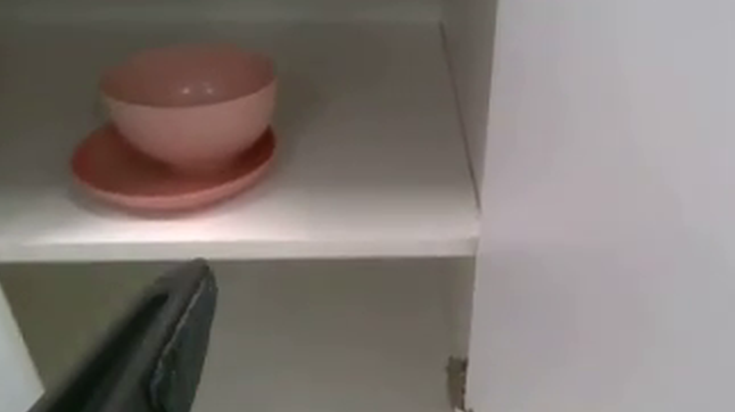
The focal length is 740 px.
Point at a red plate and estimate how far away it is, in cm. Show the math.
Position in the image: (167, 178)
Edge pixels: (71, 165), (262, 176)
Span in the image = √((262 − 71)² + (176 − 165)²) = 191 px
Actual span ≈ 15.1 cm
Depth = focal length × actual span ÷ span in the image = 740 × 15.1 ÷ 191 = 58.5 cm
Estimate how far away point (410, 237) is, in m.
0.554
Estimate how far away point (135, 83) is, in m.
0.619
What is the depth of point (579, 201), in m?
0.378
